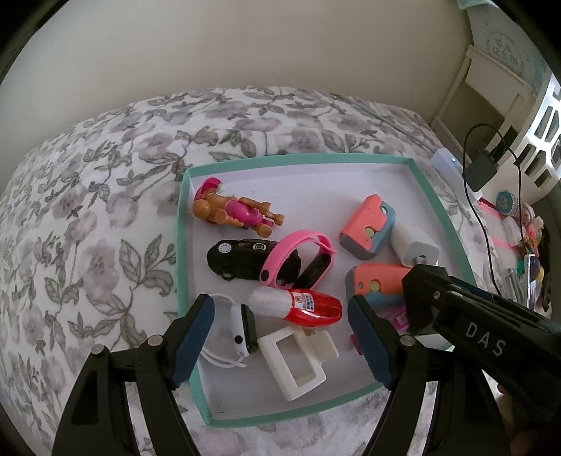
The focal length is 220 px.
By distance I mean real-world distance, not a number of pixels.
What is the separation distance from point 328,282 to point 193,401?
0.517 feet

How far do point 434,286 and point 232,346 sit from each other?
0.499 feet

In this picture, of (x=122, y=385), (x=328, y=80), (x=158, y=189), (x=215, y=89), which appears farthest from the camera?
(x=328, y=80)

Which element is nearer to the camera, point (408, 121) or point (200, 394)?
point (200, 394)

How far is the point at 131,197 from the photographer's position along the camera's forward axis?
212 millimetres

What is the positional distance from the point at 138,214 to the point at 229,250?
136 mm

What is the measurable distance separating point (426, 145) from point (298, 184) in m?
0.31

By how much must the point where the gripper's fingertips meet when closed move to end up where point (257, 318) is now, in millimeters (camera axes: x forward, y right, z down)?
(36, -18, 27)

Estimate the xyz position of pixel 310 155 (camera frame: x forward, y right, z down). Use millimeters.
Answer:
(220, 33, -94)

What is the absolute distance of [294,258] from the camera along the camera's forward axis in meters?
0.16

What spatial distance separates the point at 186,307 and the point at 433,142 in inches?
20.20

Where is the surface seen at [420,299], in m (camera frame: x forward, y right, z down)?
(0.121, 0.096, 0.039)

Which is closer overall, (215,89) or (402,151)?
(402,151)

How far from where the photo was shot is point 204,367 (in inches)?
5.62

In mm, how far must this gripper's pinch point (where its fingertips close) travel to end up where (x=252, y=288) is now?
52

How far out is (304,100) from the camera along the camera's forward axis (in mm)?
335

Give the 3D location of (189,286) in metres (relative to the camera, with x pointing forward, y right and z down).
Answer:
(0.168, -0.076, 0.038)

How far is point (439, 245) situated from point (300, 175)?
0.19 metres

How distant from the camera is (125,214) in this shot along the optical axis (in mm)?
202

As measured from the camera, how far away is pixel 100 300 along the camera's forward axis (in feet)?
0.51

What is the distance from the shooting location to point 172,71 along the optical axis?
312 mm

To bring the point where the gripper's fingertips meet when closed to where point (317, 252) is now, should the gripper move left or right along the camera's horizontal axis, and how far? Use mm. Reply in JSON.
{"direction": "right", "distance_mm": 32}

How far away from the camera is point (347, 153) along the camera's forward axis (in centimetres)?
22.6

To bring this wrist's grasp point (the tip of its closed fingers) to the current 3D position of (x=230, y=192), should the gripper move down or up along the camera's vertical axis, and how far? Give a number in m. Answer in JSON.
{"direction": "up", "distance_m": 0.077}

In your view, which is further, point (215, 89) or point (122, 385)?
point (215, 89)

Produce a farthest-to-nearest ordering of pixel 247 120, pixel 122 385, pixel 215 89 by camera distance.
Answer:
pixel 215 89
pixel 247 120
pixel 122 385

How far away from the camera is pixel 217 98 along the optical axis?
32.1 cm
